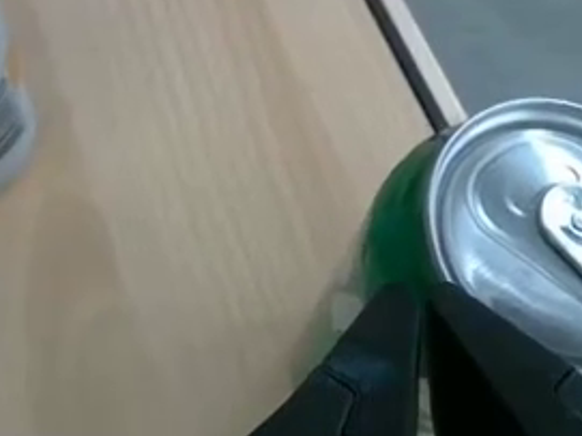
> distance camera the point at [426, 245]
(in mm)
About 112 millimeters.
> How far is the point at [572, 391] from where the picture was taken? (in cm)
About 7 centimeters.
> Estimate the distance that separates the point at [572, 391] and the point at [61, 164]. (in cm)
About 21 centimeters.
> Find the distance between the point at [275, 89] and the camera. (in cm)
About 26 centimeters.
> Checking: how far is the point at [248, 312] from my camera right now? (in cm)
About 23 centimeters.
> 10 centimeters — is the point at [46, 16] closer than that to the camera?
No.
